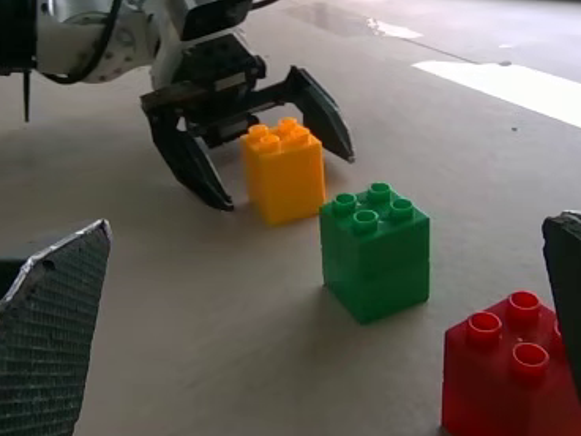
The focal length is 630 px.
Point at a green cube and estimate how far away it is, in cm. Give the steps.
Pixel: (373, 231)
Edge pixels: (372, 187), (379, 316)
Apparent span = sqrt((379 - 372)^2 + (316 - 187)^2) = 129 px
Actual span ≈ 5.0 cm
Depth = focal length * actual span / apparent span = 630 * 5.0 / 129 = 24.4 cm
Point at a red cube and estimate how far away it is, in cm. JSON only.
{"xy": [510, 403], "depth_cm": 16.1}
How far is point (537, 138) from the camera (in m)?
0.365
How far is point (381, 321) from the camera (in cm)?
24.4
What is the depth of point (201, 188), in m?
0.337
